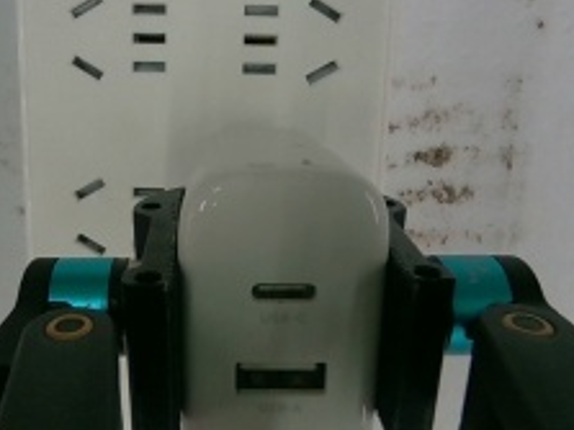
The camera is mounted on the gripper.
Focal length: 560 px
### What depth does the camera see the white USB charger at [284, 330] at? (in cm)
Approx. 8.4 centimetres.

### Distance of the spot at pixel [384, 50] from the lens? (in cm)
Approx. 12.9 centimetres.

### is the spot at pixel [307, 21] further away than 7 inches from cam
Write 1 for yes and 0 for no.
0

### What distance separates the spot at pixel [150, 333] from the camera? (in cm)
Approx. 7.6 centimetres.

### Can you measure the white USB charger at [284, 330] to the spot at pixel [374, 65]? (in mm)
Approx. 71 millimetres.

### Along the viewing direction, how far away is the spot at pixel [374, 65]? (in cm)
Approx. 12.9 centimetres.

